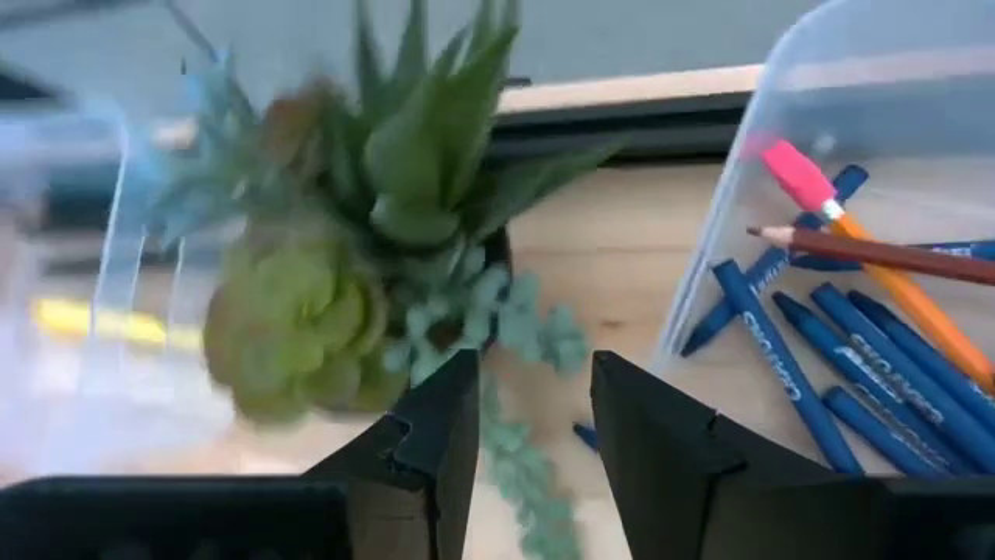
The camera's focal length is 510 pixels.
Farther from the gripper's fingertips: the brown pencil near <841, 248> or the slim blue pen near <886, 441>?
slim blue pen
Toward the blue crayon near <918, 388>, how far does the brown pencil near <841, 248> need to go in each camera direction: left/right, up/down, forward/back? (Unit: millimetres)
right by 25, then down by 43, then forward by 2
